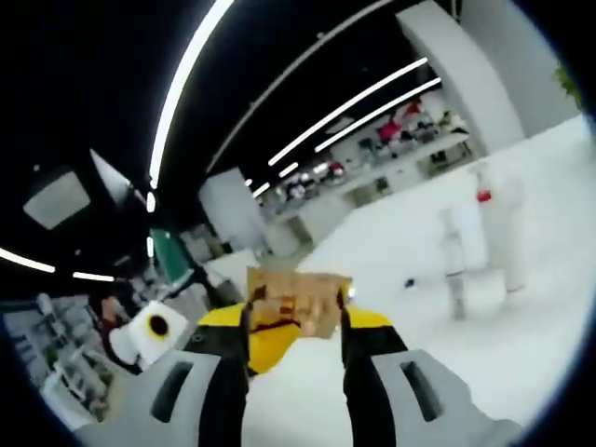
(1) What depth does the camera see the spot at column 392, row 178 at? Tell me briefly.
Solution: 84.1 in from the camera.
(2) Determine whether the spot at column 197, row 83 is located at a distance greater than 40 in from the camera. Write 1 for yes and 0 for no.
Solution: 1
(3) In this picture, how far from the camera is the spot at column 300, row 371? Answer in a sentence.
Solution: The depth is 10.2 in.
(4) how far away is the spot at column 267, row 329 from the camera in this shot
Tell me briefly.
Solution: Looks like 4.4 in.
